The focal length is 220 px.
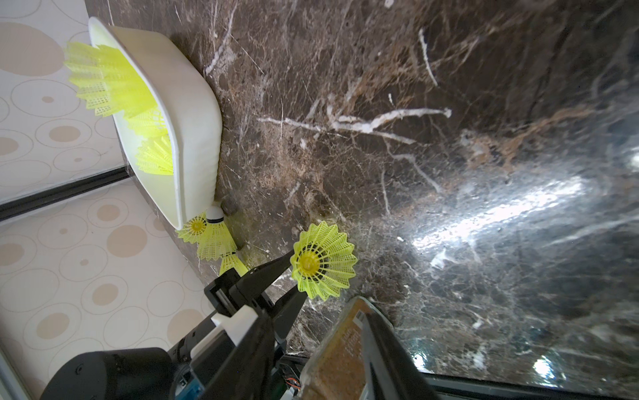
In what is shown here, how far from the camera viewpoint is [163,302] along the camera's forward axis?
2.418 ft

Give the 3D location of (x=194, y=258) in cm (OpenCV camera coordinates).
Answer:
(-36.8, 16.6, 66.6)

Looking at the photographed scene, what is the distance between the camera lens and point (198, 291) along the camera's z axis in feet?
2.619

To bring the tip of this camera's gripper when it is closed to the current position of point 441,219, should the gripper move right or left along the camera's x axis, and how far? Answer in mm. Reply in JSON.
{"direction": "right", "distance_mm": 84}

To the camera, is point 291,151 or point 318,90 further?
point 291,151

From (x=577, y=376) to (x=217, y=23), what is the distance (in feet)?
1.205

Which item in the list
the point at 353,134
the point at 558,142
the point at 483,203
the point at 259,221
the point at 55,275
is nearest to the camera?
the point at 558,142

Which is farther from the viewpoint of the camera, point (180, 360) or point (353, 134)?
point (180, 360)

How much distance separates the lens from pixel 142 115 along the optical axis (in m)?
0.298

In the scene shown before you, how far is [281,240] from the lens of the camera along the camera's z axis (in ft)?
0.993

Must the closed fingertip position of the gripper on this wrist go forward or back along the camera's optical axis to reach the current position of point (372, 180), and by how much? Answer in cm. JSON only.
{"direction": "forward", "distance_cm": 7.9}

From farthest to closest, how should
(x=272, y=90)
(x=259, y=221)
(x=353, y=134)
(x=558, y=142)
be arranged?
(x=259, y=221), (x=272, y=90), (x=353, y=134), (x=558, y=142)

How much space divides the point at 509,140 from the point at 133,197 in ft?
3.422

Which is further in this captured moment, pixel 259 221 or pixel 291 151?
pixel 259 221

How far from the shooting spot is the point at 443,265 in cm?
16.7

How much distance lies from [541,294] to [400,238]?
86mm

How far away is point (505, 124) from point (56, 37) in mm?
738

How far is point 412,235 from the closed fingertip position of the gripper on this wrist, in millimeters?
108

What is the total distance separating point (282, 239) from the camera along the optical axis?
11.79 inches

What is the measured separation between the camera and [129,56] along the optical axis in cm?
20.2

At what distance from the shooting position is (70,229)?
696 mm

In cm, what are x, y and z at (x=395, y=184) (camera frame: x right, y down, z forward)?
(5.6, -1.0, 16.4)

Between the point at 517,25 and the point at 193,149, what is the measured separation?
273 millimetres

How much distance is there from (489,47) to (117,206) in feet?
3.408

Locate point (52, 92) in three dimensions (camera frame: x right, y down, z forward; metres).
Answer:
(-0.600, -0.223, 0.504)

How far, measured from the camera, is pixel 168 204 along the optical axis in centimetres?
38.2

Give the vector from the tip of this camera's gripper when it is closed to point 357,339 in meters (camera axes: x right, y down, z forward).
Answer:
(0.036, 0.071, 0.112)
